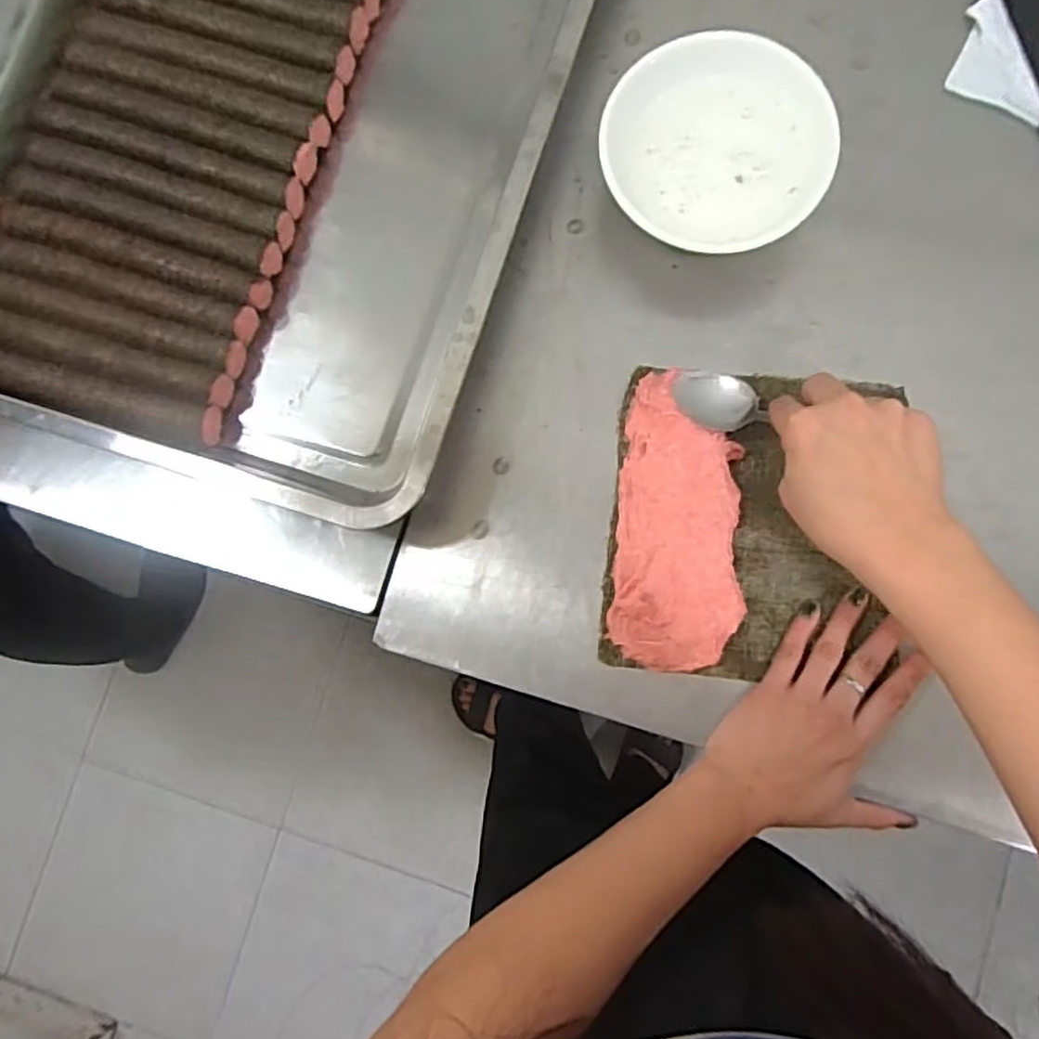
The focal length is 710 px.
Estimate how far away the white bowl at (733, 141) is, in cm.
46.2
